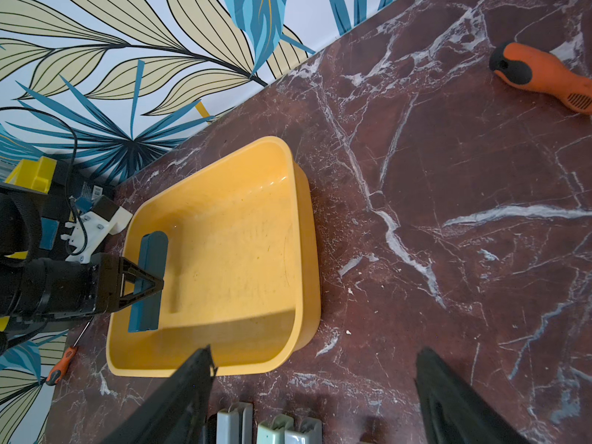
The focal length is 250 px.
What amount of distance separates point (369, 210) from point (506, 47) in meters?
0.196

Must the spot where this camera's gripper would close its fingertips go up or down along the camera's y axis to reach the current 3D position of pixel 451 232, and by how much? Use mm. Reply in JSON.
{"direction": "up", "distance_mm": 39}

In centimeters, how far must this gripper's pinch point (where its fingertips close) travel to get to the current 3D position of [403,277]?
19.0

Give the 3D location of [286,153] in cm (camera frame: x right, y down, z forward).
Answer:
(-1.0, -7.5, 29.3)

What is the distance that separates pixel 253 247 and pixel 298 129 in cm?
18.5

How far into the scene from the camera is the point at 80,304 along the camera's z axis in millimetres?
313

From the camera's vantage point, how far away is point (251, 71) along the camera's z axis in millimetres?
480

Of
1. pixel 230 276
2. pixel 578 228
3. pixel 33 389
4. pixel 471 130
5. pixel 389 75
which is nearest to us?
pixel 578 228

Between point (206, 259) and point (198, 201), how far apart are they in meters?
0.095

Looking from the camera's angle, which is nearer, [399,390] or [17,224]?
[399,390]

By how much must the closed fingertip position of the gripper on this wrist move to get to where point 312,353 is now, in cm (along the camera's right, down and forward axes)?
(1.3, 9.1, 19.2)

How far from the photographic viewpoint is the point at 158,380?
0.421 metres

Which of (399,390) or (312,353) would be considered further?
(312,353)

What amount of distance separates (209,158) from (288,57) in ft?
0.773

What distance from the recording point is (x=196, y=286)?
0.422 meters

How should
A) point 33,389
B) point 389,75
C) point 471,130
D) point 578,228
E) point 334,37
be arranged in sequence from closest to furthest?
point 578,228, point 471,130, point 389,75, point 334,37, point 33,389

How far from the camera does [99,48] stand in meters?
0.439

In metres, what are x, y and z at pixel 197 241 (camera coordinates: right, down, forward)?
(-0.171, 0.032, 0.451)

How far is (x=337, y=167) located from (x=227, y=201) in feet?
0.649

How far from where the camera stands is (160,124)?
0.583m

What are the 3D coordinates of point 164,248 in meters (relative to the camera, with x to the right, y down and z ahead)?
(-0.217, 0.040, 0.432)

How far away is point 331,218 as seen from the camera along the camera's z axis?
32.0 centimetres

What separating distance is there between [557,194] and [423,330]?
16.0cm

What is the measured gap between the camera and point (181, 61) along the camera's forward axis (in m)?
0.462

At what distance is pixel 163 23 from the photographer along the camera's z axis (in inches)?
16.16

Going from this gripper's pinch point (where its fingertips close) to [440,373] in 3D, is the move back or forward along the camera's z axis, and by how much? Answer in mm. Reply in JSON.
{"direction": "back", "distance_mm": 20}

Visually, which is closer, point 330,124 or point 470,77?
point 470,77
